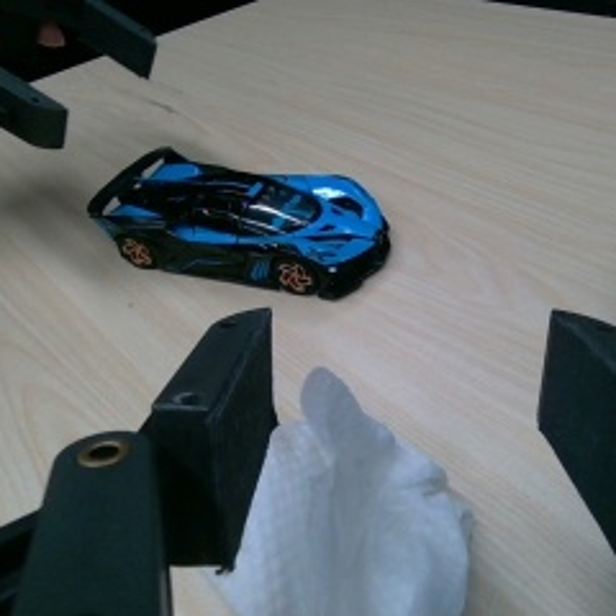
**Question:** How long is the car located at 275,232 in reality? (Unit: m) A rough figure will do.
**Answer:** about 0.15 m

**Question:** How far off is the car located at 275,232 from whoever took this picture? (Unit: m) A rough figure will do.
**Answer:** about 0.26 m

